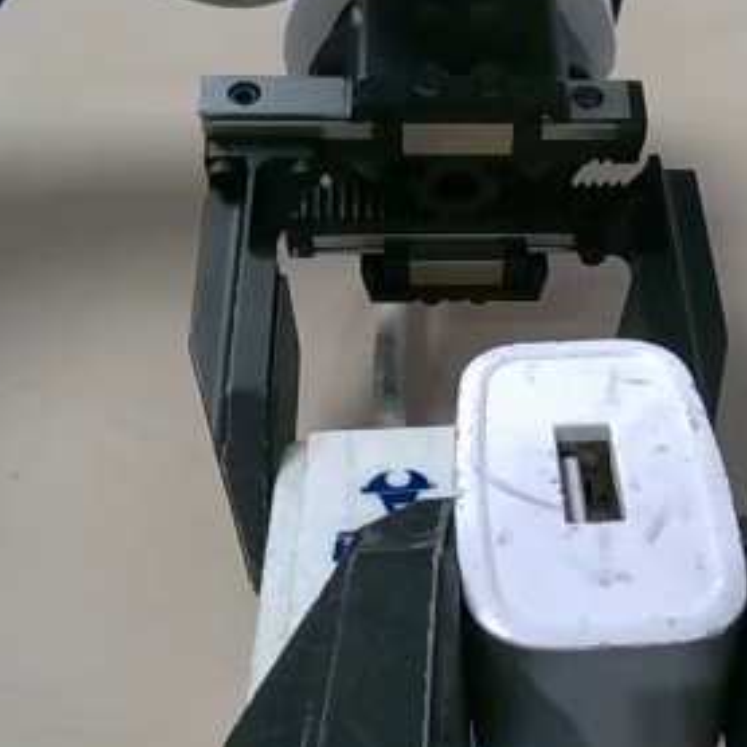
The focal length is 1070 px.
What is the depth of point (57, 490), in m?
0.201
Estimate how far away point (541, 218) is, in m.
0.198
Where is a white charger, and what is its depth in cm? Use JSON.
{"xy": [595, 506], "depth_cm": 9.1}
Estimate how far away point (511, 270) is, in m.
0.205
